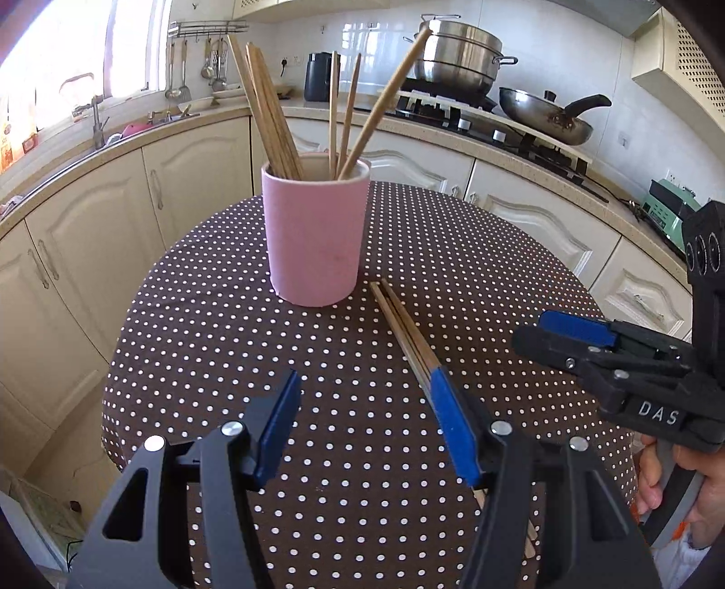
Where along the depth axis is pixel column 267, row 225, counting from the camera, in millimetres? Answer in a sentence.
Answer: From where the picture was taken, pixel column 267, row 225 is about 198 mm away.
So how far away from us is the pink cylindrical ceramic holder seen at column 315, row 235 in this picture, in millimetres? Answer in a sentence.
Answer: The pink cylindrical ceramic holder seen at column 315, row 235 lies at roughly 185 mm from the camera.
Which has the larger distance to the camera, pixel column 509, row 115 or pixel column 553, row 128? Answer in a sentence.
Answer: Looking at pixel column 509, row 115 and pixel column 553, row 128, the one further back is pixel column 509, row 115.
